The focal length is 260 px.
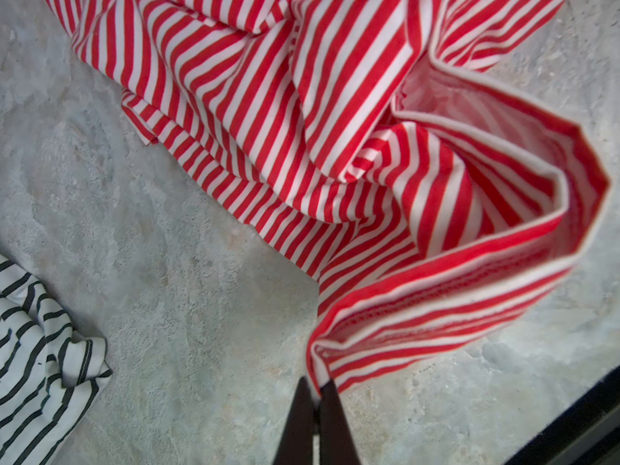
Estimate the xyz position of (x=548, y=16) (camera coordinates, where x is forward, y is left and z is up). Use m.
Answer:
(0.139, -0.127, 0.108)

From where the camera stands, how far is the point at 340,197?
147 millimetres

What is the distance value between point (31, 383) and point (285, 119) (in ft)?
1.044

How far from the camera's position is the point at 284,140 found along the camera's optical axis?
0.464ft

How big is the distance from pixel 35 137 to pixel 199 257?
0.190 m

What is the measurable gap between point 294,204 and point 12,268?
30.0 centimetres

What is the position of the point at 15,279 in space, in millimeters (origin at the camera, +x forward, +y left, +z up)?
(251, 280, -42)

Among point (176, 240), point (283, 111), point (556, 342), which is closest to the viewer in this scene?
point (283, 111)

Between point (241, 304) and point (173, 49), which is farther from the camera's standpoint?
point (241, 304)

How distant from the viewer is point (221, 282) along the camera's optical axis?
0.213 meters

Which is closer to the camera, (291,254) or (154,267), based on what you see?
(291,254)

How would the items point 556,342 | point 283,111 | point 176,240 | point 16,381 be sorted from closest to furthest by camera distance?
point 283,111, point 556,342, point 176,240, point 16,381

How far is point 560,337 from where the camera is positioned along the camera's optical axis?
0.159 metres

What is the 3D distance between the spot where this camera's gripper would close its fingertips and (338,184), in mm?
95

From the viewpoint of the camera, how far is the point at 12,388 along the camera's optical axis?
245 mm

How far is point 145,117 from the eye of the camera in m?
0.189

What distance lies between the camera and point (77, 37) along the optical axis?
193mm

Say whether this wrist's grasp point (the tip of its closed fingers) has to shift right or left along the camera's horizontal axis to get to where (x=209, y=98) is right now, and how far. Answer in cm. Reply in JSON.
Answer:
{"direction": "left", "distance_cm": 5.7}

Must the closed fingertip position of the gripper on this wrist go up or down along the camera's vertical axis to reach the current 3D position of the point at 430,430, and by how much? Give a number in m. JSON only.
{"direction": "down", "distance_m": 0.081}

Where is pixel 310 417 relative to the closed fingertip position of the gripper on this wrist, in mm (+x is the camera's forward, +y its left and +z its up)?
(-22, 0, 5)

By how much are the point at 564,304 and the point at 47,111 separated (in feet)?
1.377

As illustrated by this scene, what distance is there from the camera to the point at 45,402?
234mm

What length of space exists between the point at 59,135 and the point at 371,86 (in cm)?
27.8

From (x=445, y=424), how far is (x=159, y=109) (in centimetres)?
28.9

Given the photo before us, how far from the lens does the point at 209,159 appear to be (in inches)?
7.51

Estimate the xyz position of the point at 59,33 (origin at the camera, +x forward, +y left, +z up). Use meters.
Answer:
(0.223, 0.208, 0.155)
